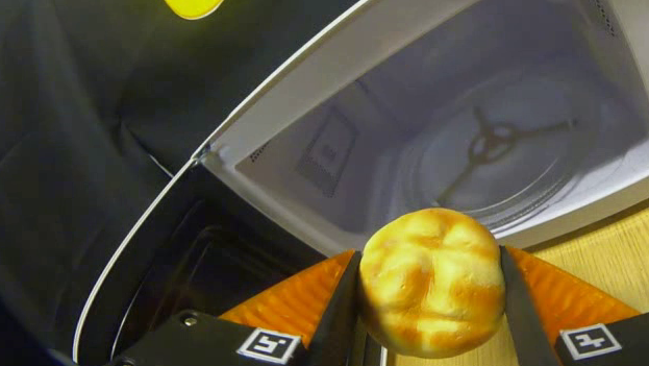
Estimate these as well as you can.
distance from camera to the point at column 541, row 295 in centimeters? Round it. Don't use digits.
nine centimetres
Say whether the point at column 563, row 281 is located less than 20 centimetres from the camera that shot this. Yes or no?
yes
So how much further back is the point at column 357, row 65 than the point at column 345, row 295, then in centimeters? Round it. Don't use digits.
three centimetres
